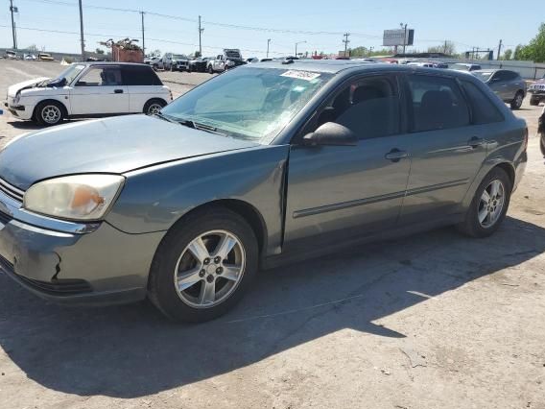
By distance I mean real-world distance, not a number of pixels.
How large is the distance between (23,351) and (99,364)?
0.45 metres

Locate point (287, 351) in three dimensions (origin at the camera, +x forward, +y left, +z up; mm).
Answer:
(3010, -88, -871)

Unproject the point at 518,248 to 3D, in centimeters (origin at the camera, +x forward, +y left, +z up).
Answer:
(505, -242, -43)

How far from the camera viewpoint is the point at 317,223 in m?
3.66

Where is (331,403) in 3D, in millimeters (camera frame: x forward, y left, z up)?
(2585, -298, -1008)

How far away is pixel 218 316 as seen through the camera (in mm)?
3305

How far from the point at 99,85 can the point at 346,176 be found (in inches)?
407

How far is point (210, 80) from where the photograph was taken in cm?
463

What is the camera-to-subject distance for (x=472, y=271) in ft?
14.4

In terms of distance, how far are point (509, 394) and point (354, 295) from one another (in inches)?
49.9

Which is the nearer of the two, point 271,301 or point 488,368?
point 488,368

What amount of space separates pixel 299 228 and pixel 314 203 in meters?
0.20

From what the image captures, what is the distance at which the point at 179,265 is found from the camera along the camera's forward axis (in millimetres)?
3053

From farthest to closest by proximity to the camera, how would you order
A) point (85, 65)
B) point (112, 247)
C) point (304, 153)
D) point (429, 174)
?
point (85, 65)
point (429, 174)
point (304, 153)
point (112, 247)

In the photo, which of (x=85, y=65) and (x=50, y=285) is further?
(x=85, y=65)

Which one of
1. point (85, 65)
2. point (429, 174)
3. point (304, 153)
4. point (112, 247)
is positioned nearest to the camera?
point (112, 247)

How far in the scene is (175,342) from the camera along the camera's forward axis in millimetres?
3023

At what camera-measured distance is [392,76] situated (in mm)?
4160

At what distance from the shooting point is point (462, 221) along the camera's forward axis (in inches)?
197

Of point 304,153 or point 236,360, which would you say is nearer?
point 236,360

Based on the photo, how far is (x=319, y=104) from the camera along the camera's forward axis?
11.8 feet

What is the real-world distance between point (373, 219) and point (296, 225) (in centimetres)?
82

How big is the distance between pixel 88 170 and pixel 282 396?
163cm
